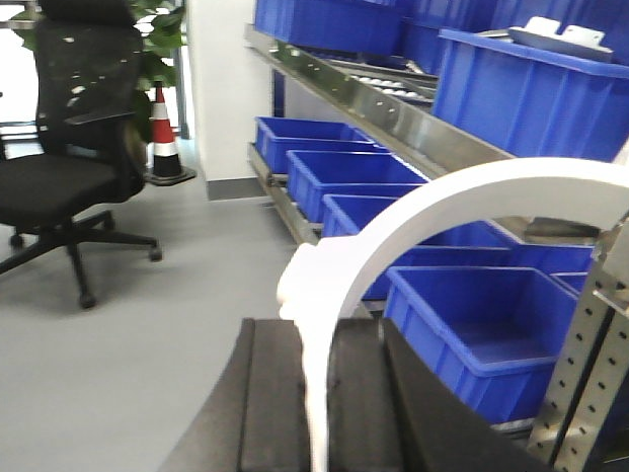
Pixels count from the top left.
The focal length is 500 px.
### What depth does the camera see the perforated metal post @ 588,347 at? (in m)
0.80 metres

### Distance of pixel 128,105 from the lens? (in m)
1.93 metres

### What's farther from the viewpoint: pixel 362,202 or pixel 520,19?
pixel 362,202

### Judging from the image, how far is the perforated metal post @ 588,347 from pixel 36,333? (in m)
1.63 metres

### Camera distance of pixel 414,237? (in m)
0.16 metres

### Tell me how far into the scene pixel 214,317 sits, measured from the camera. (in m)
1.81 metres

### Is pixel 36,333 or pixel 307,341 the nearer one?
pixel 307,341

